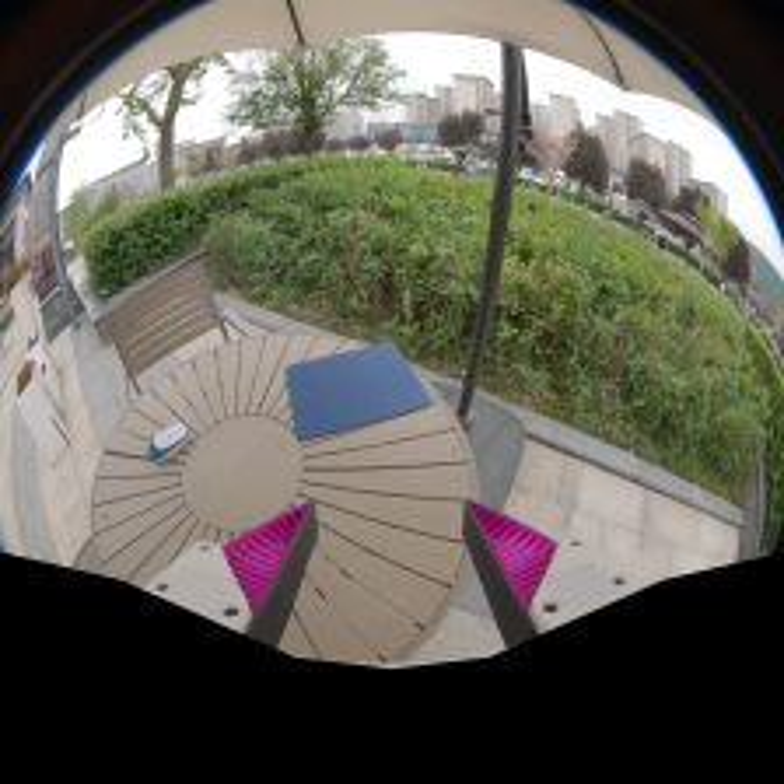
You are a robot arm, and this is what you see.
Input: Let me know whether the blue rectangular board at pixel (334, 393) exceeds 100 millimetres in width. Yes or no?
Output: Yes
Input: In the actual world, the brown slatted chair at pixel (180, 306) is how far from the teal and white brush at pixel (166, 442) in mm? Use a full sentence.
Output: The actual distance between the brown slatted chair at pixel (180, 306) and the teal and white brush at pixel (166, 442) is close to 743 millimetres.
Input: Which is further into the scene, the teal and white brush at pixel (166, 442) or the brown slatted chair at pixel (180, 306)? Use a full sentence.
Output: As for the teal and white brush at pixel (166, 442) and the brown slatted chair at pixel (180, 306), the farther away is the brown slatted chair.
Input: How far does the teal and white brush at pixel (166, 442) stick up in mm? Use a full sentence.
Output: As it sits, the teal and white brush at pixel (166, 442) is 28 millimetres tall.
